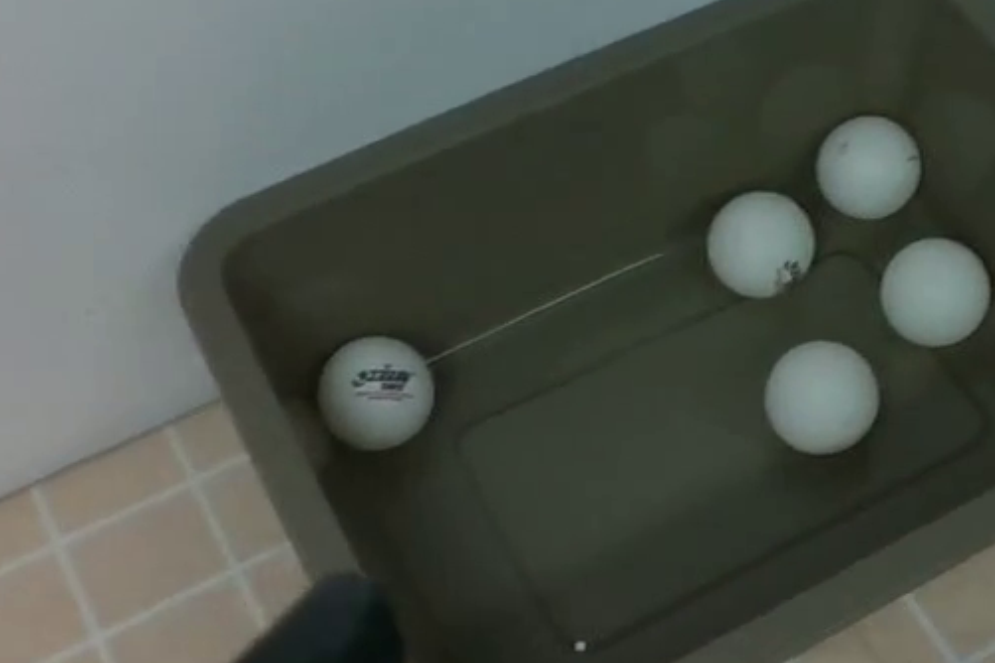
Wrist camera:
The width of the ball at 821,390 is 4.0 centimetres.
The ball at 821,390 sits 62.0 centimetres from the camera.
